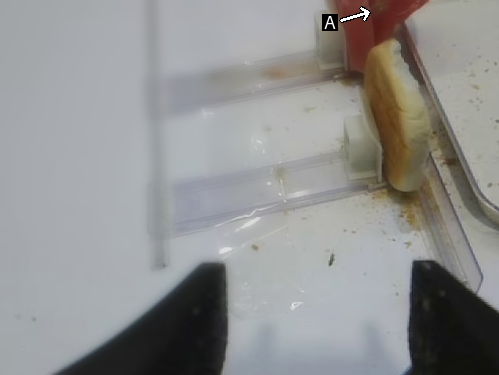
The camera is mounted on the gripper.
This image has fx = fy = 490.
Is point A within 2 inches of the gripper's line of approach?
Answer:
no
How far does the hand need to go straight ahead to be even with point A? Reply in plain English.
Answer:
9.3 inches ahead.
